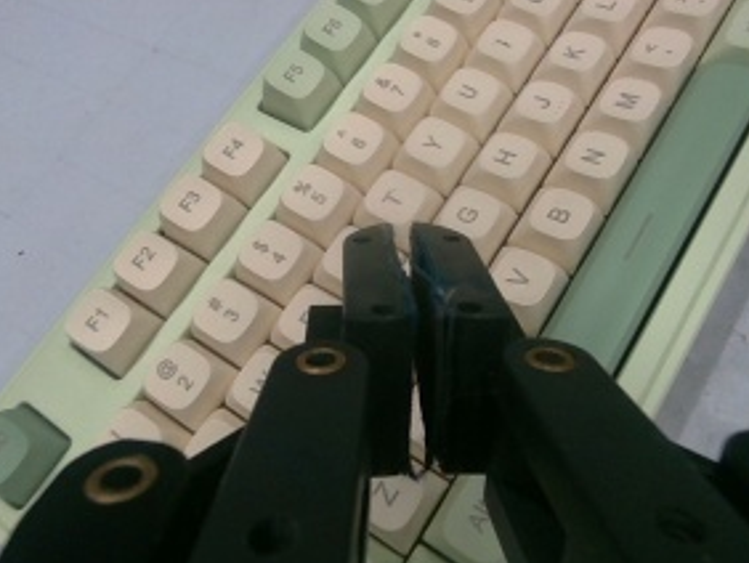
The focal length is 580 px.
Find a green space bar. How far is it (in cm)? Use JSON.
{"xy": [617, 285], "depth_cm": 12.9}
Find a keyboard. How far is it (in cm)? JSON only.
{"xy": [569, 123], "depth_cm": 14.9}
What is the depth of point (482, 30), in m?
0.16
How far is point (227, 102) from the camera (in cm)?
21.8
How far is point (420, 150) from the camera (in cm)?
15.0
